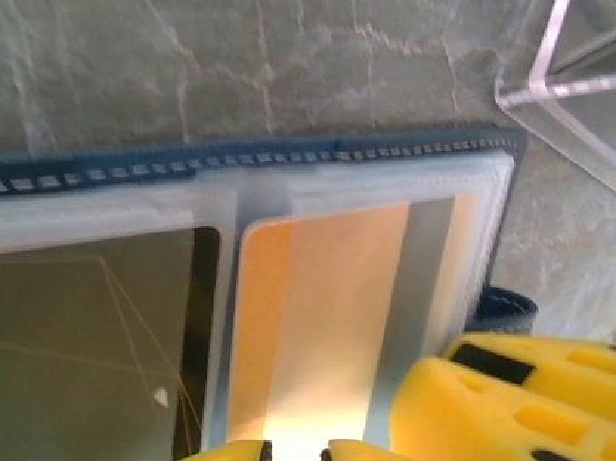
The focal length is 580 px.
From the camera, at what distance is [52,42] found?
2.70 inches

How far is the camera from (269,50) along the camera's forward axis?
8.8 cm

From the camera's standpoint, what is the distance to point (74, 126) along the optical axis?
74 millimetres

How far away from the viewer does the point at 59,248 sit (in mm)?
67

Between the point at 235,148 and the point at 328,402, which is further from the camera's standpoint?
the point at 328,402

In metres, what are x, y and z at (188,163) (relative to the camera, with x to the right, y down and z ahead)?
(-0.017, -0.009, 0.081)

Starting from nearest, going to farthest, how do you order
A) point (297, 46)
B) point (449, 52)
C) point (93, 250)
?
point (93, 250), point (297, 46), point (449, 52)

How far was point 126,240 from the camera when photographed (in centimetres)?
7.2

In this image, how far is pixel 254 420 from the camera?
0.324ft

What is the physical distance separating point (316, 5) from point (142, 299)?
52 millimetres

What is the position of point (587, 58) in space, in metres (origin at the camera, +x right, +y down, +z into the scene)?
(0.055, -0.034, 0.117)

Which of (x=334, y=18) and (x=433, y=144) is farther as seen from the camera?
(x=433, y=144)

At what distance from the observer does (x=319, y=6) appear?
0.299ft

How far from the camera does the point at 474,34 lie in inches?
4.58

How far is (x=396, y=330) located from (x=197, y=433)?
45mm

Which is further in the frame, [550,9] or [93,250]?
[550,9]

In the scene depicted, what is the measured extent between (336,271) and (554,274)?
0.108m

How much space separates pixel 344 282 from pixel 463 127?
4.7 cm

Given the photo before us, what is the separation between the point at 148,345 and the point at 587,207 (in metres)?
0.145

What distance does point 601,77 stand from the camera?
11.5cm

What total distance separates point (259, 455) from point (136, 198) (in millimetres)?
40

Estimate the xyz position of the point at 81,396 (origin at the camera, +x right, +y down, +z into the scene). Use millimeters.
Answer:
(-30, 22, 75)

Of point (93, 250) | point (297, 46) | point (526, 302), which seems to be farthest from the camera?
point (526, 302)
